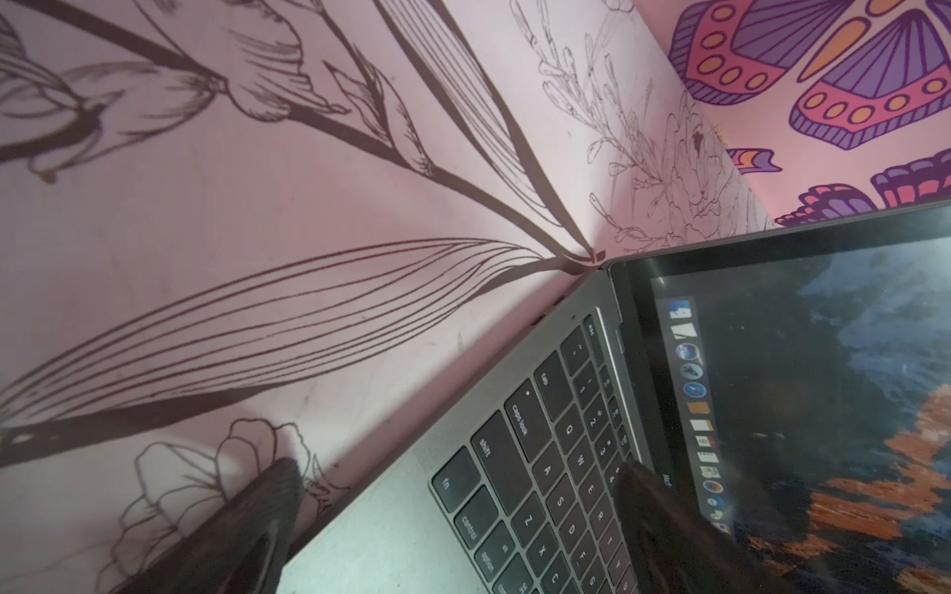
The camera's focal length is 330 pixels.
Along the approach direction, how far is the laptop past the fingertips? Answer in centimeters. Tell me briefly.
About 5.8 cm, forward only.

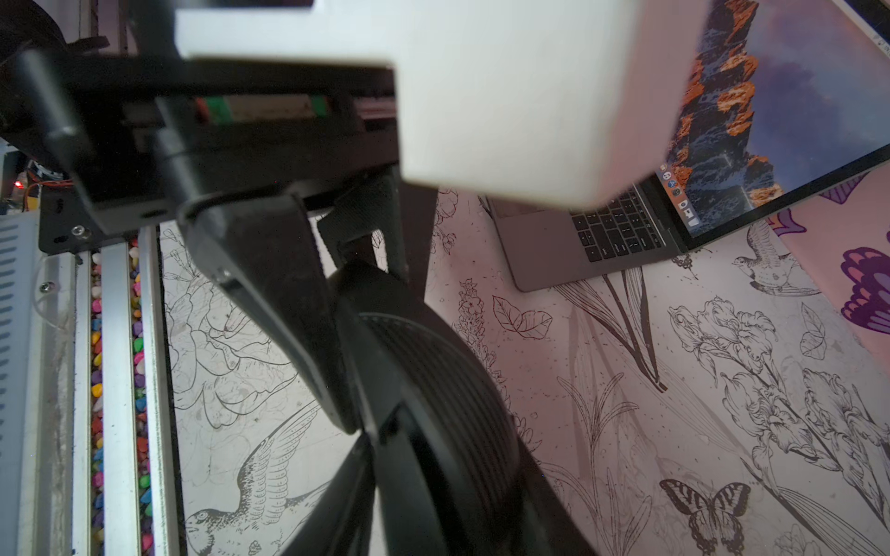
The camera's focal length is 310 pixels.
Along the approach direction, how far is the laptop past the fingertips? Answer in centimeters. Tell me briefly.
About 26.6 cm, forward only.

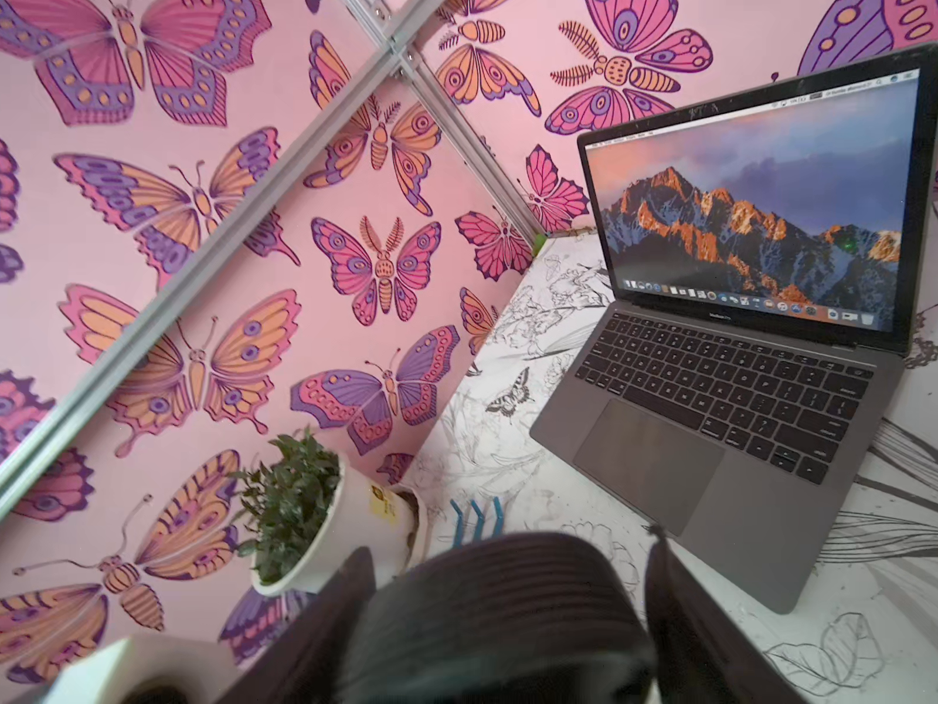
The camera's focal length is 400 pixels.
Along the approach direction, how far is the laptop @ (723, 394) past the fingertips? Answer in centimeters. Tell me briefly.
About 26.2 cm, forward only.

